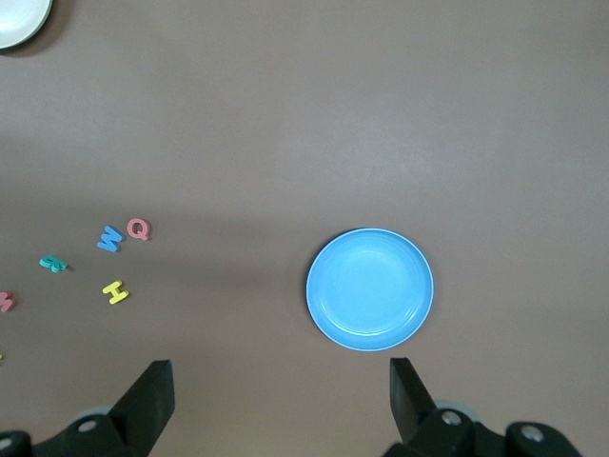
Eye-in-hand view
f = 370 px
Operator: The blue plate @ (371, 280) — depth? Measure in cm. No need to be exact.
Robot: 59
Operator: Determine if the blue plate is positioned left of the end effector. Answer yes or no.
Robot: No.
